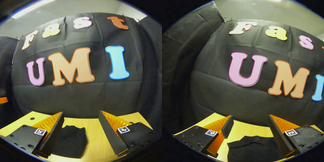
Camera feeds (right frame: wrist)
> Is it the wooden table @ x=244, y=130 or the spot at pixel x=241, y=86 that's closer to the camera?
The wooden table @ x=244, y=130
> how far away is the spot at pixel x=248, y=117 from the spot at pixel x=273, y=42
(in mm)
763mm
> distance camera the spot at pixel x=296, y=56
(in mm)
464mm
> which one is more distant the spot at pixel x=196, y=102 or the spot at pixel x=287, y=86
The spot at pixel x=196, y=102
> Find the depth of the spot at pixel x=248, y=117. (in mm)
490mm
> From the camera's point of view, is the spot at pixel x=273, y=42 or the spot at pixel x=226, y=33 farther away?
The spot at pixel x=226, y=33
